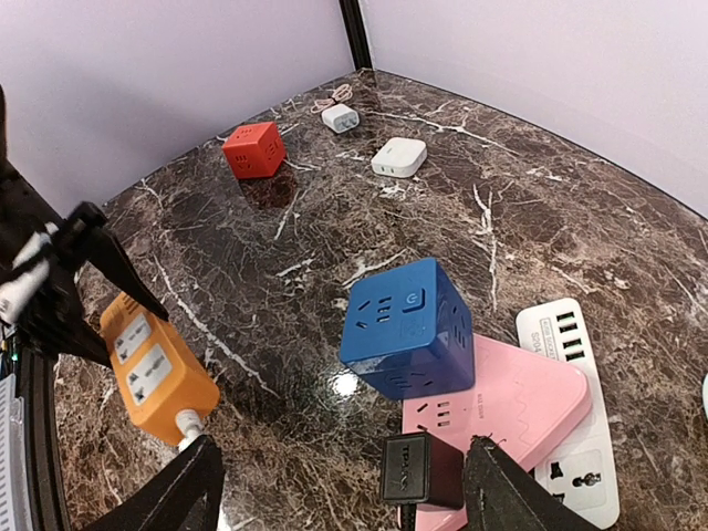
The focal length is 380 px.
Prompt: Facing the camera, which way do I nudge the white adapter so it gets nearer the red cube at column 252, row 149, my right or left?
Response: right

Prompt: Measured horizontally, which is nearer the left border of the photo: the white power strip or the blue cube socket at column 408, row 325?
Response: the blue cube socket

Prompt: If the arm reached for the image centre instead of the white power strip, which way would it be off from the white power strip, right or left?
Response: left

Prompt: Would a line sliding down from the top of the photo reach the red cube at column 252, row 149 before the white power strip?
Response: yes

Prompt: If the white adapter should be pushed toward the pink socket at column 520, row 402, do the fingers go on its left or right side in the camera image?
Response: left

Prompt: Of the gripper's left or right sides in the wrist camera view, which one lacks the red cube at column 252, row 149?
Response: right

